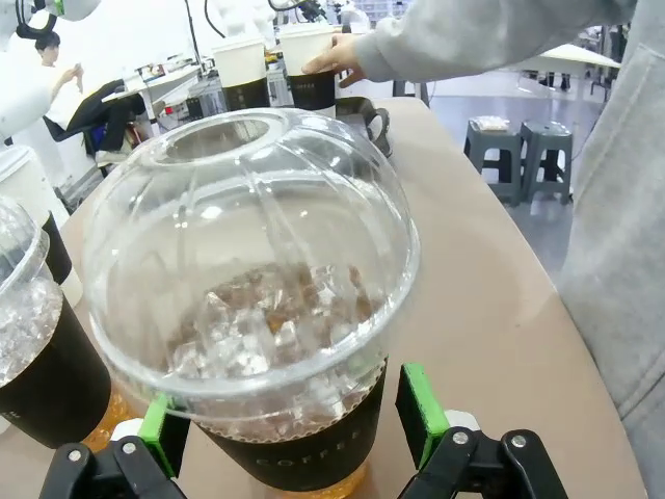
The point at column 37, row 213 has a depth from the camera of 0.3 m.
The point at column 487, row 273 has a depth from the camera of 0.3 m.
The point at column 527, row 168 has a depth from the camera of 1.9 m.
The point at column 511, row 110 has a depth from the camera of 3.2 m.
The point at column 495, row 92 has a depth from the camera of 3.8 m.
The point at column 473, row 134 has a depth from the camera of 1.8 m.
